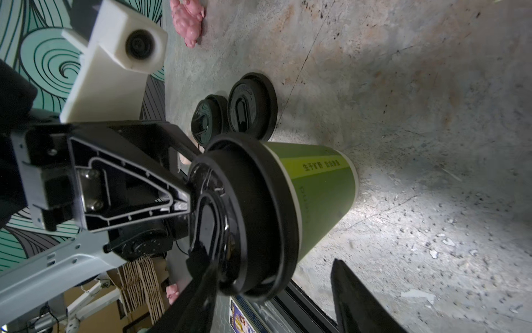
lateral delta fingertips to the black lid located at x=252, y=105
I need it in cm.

Left: 2.2cm.

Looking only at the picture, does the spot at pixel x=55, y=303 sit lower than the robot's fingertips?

Yes.

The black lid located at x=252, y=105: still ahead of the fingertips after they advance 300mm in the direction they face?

No.

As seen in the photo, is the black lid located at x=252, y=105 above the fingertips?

Yes.

